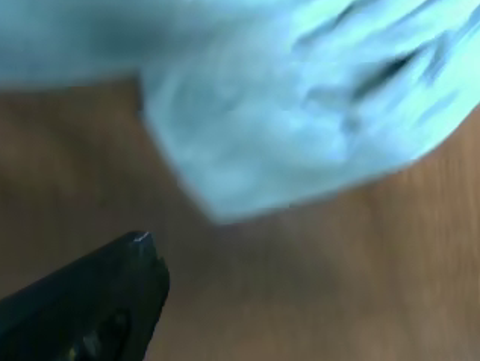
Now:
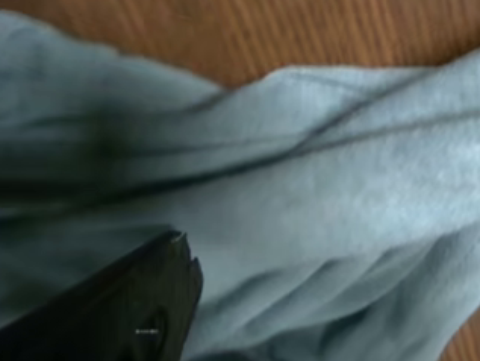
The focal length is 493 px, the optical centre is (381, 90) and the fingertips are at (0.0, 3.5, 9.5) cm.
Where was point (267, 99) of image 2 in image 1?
out of view
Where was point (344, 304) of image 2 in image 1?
[397, 41]
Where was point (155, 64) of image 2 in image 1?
out of view
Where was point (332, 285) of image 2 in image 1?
[388, 13]
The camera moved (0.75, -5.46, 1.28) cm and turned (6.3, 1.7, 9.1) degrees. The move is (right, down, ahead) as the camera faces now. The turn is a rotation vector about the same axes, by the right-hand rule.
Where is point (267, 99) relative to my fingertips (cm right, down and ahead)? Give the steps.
Same point in image 1: out of view, so can't triangulate
Depth ≈ 11.2 cm
Right of the camera = (x - centre x) · depth / focal length = (267 - 381) · 11.2 / 493 = -2.6 cm
Down from the camera = (y - centre y) · depth / focal length = (99 - 90) · 11.2 / 493 = 0.2 cm
Offset = (right, down, depth) - fingertips = (-2.6, 0.2, 11.2) - (0.0, 3.5, 9.5) = (-2.6, -3.3, 1.7) cm
Between the fingers? no
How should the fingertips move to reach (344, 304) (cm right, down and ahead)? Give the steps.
Same point in image 1: (397, 41)
Lens distortion: small
Corrected for the turn = (397, 41) rotated by (-6.3, -1.7, -9.1) degrees = (379, 94)
Disparity in y = 94 - 304 = -210 px
Pixels from centre = 94 - 90 = 4 px
Depth = (focal length · move down - pixels from centre · move ahead) / disparity = (493 · (-5.46) - 4 · 1.28) / (-210) = (-2691.78 - 5.12) / (-210) = -2696.9 / (-210) = 12.8 cm
Right of the camera = (x - centre x) · depth / focal length = (344 - 381) · 12.8 / 493 = -1.0 cm
Down from the camera = (y - centre y) · depth / focal length = (304 - 90) · 12.8 / 493 = 5.6 cm
Offset = (right, down, depth) - fingertips = (-1.0, 5.6, 12.8) - (0.0, 3.5, 9.5) = (-1.0, 2.1, 3.3) cm
Between the fingers? no
